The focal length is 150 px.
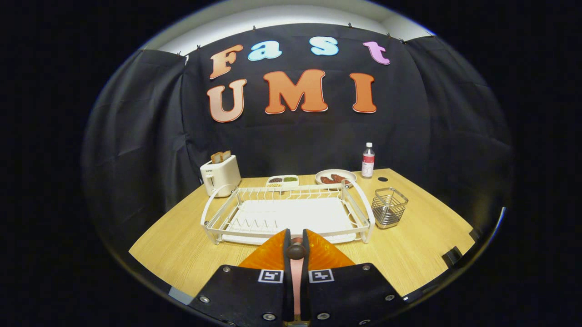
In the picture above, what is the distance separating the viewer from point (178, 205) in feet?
1.559

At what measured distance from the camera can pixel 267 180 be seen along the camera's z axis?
29.05 inches

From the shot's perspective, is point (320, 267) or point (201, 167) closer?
point (320, 267)

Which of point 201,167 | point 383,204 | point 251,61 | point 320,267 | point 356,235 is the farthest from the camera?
point 251,61

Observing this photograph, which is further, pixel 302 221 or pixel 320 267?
pixel 302 221

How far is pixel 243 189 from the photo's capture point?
1.596 feet

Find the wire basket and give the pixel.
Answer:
(389, 208)

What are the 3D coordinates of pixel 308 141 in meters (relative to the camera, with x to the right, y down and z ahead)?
(0.072, -0.174, 0.799)

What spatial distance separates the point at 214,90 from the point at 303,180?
831 millimetres

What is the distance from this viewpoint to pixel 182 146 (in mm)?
744

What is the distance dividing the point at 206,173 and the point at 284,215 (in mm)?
362

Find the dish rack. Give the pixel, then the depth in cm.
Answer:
(218,213), 32.1 cm

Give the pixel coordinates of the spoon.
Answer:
[296, 272]

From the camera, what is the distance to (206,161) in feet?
2.803

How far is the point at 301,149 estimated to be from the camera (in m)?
0.814

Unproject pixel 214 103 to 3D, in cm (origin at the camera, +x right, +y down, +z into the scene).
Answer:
(-49.2, -46.5, 73.3)

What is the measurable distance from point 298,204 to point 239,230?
0.218 meters

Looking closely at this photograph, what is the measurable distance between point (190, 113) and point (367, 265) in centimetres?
108.8

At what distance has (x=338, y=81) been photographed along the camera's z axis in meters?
0.675

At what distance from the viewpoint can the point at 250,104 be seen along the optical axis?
73.8 centimetres
